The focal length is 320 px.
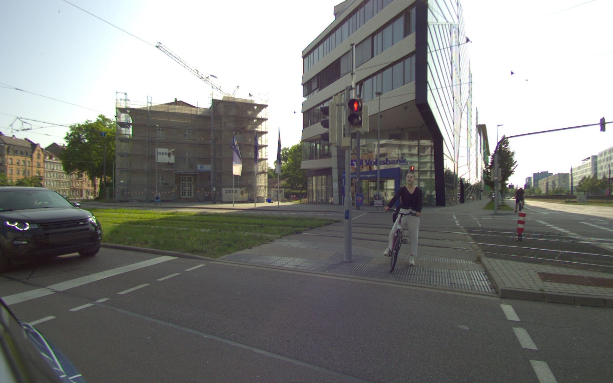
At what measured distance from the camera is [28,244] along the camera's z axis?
19.7 ft

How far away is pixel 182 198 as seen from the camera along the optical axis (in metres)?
47.0

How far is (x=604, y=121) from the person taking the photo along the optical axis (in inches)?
764

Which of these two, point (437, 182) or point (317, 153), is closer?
point (437, 182)

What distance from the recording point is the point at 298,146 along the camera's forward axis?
7703cm

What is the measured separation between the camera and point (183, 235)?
35.3 feet

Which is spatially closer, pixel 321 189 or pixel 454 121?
pixel 454 121

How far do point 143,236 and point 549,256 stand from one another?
10.5m

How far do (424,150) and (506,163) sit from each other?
33.1ft

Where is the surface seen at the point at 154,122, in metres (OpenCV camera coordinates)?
(-21.01, -9.49, 45.43)

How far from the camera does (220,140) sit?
160 feet

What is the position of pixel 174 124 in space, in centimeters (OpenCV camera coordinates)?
(-1794, -906, 4508)

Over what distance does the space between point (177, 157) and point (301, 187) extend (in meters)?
33.1

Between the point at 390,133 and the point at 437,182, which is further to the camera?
the point at 390,133

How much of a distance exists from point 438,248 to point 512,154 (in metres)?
26.8

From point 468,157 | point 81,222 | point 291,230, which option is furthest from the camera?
point 468,157

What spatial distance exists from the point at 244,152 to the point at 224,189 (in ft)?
20.6

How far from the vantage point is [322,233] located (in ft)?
37.5

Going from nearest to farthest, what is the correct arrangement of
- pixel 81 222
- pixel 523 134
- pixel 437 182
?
1. pixel 81 222
2. pixel 523 134
3. pixel 437 182

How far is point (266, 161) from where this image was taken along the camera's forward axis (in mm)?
48398

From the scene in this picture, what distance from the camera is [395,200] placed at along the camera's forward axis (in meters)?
6.06

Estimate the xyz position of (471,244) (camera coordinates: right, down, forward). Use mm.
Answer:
(4651, 1436, 8720)

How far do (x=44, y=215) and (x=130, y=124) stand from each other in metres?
41.7
